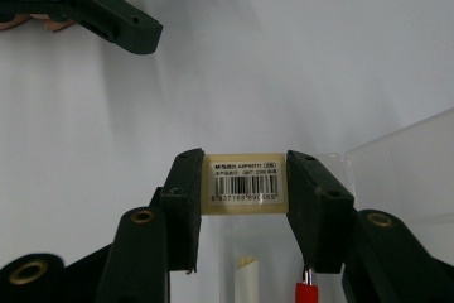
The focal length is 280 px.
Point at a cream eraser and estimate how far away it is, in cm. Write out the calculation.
Location: (244, 183)
Opposite edges: (243, 155), (244, 213)
Apparent size = sqrt((244 - 243)**2 + (213 - 155)**2) = 58 px
True size ~ 1.8 cm
Distance from the camera = focal length * true size / apparent size = 280 * 1.8 / 58 = 8.7 cm
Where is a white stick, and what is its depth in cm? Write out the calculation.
Location: (246, 278)
Opposite edges: (235, 279), (259, 279)
Apparent size = 259 - 235 = 24 px
True size ~ 1.3 cm
Distance from the camera = focal length * true size / apparent size = 280 * 1.3 / 24 = 15.2 cm
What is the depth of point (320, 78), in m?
0.20
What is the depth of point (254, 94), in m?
0.20
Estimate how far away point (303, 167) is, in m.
0.08
